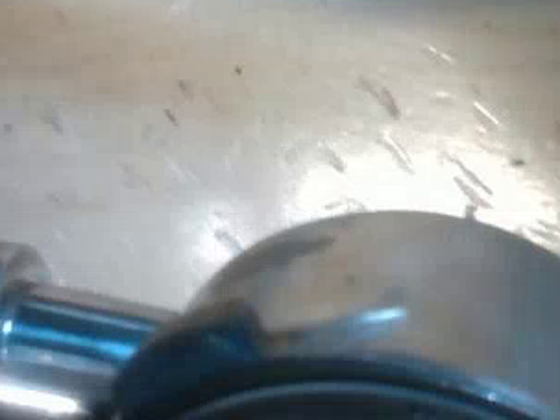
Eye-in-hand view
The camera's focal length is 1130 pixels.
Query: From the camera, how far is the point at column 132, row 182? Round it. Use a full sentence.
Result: The point at column 132, row 182 has a depth from the camera of 24 centimetres.
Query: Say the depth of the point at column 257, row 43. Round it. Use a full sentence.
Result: The z-distance from the camera to the point at column 257, row 43 is 22 centimetres.
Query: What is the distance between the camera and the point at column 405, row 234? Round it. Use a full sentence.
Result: In camera coordinates, the point at column 405, row 234 has a depth of 12 centimetres.
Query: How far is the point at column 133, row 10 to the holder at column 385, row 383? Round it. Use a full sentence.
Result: Going straight from the point at column 133, row 10 to the holder at column 385, row 383 covers 15 centimetres.
